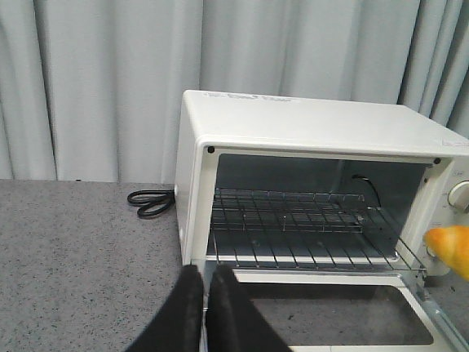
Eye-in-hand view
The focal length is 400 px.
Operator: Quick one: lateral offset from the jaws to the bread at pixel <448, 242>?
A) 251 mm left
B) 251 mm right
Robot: B
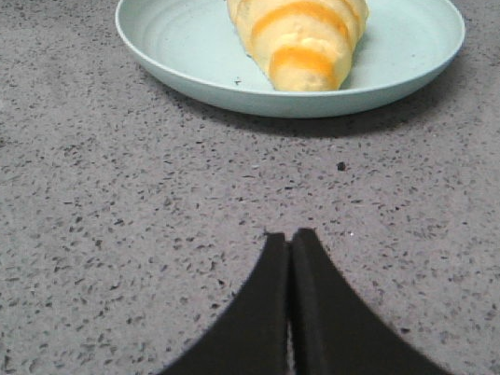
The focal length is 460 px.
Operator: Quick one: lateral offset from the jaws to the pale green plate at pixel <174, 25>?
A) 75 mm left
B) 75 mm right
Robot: A
